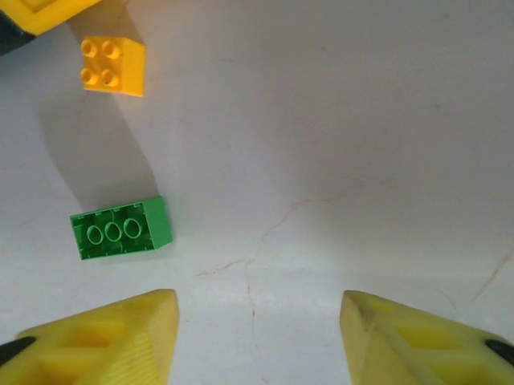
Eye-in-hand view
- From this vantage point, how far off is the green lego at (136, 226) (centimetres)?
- Approximately 20.0 cm.
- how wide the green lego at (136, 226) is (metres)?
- About 0.030 m.
